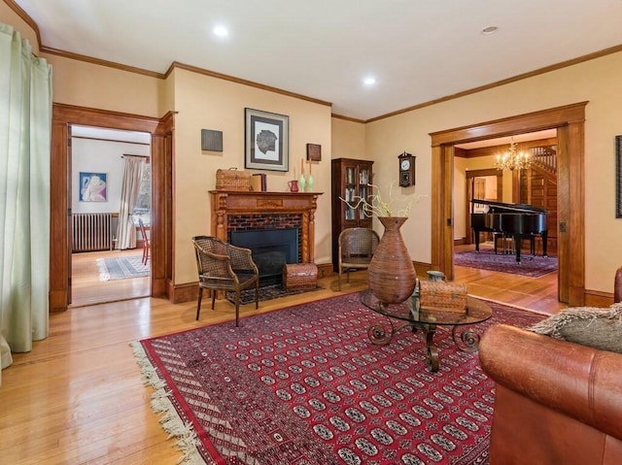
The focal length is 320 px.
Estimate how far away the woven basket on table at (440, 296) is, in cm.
243.9
